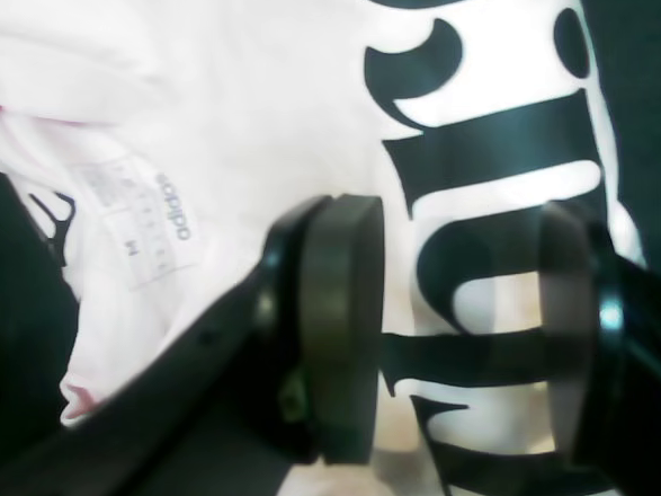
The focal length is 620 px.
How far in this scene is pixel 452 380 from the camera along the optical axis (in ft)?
0.498

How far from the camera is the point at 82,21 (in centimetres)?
21.1

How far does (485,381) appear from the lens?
14.8 centimetres

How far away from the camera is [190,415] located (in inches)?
2.80

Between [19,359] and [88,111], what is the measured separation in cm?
16.2

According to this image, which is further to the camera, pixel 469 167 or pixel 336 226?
pixel 469 167

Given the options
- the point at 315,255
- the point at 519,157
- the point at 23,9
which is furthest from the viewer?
the point at 23,9

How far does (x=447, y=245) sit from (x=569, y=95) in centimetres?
4.3

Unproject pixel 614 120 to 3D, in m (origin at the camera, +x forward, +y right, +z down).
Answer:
(0.166, 0.080, -0.037)

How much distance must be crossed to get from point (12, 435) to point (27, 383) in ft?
0.126

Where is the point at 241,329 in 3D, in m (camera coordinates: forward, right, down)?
(0.085, -0.011, 0.011)

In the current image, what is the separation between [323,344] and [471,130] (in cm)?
6.9

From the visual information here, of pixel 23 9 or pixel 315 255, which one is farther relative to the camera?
pixel 23 9

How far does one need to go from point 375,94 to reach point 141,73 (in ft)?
0.316

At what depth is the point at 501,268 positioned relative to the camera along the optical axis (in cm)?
14.0

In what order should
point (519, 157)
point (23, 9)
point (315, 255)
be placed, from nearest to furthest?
point (315, 255), point (519, 157), point (23, 9)

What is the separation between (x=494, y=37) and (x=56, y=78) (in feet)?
0.486

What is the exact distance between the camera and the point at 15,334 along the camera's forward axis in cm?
32.5

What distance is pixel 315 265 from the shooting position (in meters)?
0.090

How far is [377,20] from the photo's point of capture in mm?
143

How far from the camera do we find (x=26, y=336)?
322 millimetres

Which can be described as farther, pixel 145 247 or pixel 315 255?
pixel 145 247

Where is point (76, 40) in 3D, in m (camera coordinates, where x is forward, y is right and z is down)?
(0.213, -0.075, -0.063)
